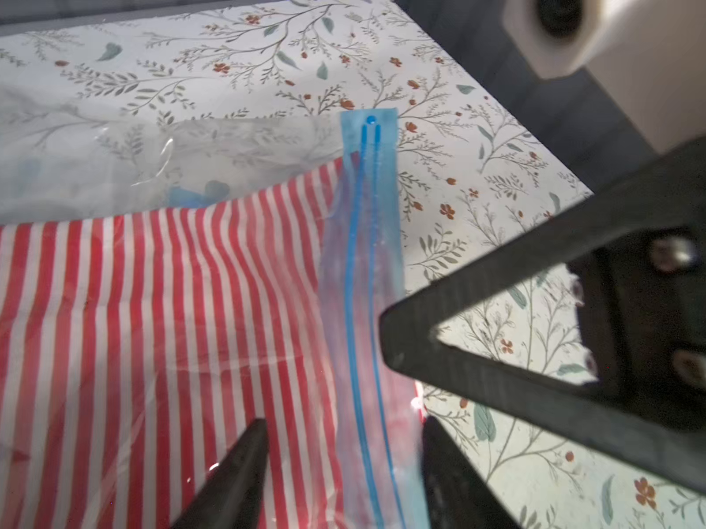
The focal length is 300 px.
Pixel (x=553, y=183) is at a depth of 36.5 cm.
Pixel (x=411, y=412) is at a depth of 17.0 cm.
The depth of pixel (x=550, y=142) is 41.8 cm.
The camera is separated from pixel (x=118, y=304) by 16.8 cm.
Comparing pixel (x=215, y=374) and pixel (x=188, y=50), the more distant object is pixel (x=188, y=50).
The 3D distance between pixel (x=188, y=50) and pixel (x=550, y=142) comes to 45.5 cm.
